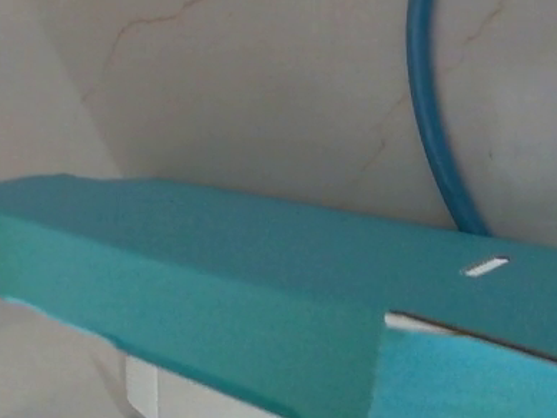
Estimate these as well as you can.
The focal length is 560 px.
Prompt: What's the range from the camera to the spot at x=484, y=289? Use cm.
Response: ~14.6 cm

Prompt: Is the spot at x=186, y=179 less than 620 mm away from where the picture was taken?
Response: yes

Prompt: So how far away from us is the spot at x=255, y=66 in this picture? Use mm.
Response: ~265 mm

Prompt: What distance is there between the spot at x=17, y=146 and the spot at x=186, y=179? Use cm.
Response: ~14.5 cm

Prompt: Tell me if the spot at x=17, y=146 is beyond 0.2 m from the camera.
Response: yes

